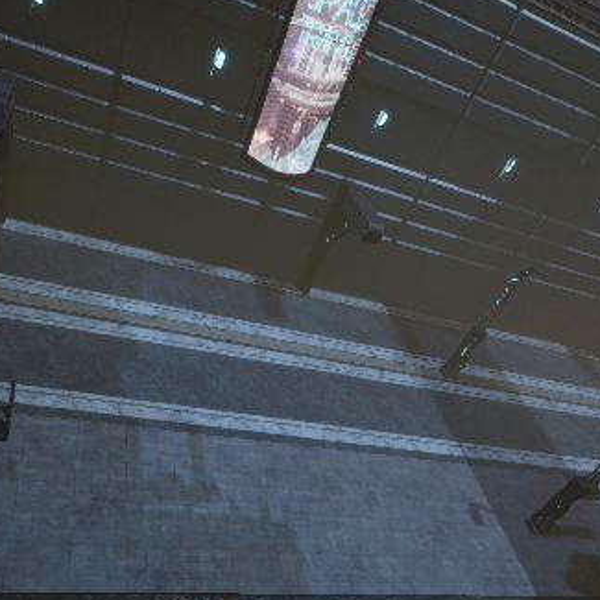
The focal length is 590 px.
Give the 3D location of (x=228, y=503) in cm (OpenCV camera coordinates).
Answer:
(-192, 540, 1484)

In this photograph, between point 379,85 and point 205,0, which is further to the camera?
point 379,85

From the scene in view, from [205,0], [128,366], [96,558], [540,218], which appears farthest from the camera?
[540,218]

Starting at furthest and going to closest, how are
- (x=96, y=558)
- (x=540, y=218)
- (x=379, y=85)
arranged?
1. (x=540, y=218)
2. (x=379, y=85)
3. (x=96, y=558)

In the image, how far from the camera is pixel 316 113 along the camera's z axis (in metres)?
22.5

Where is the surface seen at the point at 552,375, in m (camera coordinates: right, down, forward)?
(12.17, 3.86, 28.70)

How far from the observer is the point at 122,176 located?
71.9 feet

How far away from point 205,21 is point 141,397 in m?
11.9

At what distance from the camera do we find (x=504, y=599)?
1586 cm

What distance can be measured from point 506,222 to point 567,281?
215 inches

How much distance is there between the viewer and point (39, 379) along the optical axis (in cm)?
1597

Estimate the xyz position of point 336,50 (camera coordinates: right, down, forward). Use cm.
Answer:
(116, -791, 2127)

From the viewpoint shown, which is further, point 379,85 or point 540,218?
point 540,218

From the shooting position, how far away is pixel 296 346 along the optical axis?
22.2 meters

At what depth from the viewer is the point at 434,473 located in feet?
62.7

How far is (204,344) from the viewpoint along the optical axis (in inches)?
794

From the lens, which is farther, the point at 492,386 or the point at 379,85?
the point at 492,386

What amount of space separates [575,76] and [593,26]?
1.57 metres

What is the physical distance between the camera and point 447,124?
23.8 m

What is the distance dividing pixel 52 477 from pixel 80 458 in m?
0.89

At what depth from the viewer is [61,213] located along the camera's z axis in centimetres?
2237

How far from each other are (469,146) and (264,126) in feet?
26.9

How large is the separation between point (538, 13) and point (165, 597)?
22.1 metres
